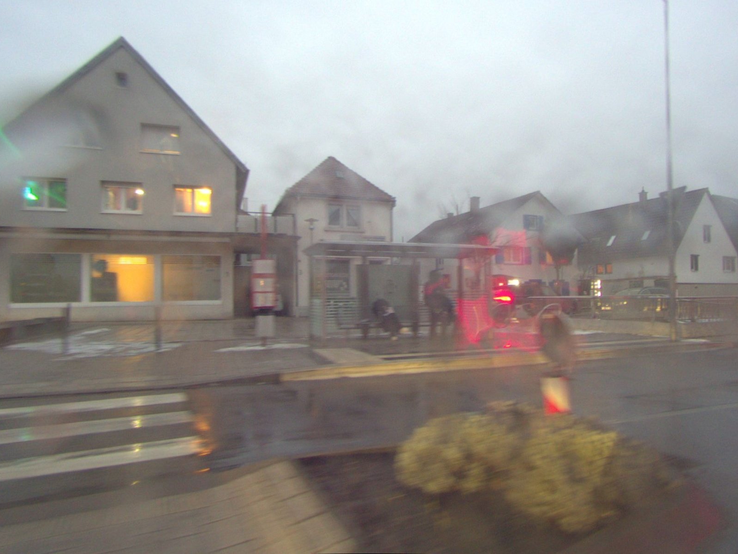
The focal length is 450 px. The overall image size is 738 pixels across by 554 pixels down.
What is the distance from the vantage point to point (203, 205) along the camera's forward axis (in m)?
22.5

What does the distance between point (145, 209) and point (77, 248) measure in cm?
333

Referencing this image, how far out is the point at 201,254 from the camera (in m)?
22.2

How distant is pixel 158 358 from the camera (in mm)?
8547

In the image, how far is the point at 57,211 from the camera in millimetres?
20399

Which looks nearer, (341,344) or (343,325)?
(341,344)

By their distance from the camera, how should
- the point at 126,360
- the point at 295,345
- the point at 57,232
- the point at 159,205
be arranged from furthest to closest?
1. the point at 159,205
2. the point at 57,232
3. the point at 295,345
4. the point at 126,360

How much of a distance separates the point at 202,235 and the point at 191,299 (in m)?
3.17

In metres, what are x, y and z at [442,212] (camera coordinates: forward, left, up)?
(20.03, -3.23, 2.74)

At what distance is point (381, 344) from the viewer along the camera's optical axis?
10271 mm

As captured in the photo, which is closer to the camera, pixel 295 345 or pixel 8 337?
pixel 295 345

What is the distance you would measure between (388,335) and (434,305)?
4.75ft

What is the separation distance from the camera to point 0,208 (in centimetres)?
1978

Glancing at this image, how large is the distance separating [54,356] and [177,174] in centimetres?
1497

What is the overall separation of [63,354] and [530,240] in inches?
1136

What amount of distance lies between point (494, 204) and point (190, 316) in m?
23.0

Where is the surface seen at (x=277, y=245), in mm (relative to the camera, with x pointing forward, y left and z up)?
(26118, 5224, 1737)

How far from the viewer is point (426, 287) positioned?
11.7 metres

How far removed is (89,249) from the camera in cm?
2078

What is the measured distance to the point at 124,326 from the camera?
2109 centimetres

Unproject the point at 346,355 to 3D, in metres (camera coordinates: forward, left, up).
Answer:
(8.53, 0.42, -1.41)

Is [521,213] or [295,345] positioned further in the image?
[521,213]

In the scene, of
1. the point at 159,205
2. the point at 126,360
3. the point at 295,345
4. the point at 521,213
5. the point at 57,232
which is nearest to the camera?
the point at 126,360
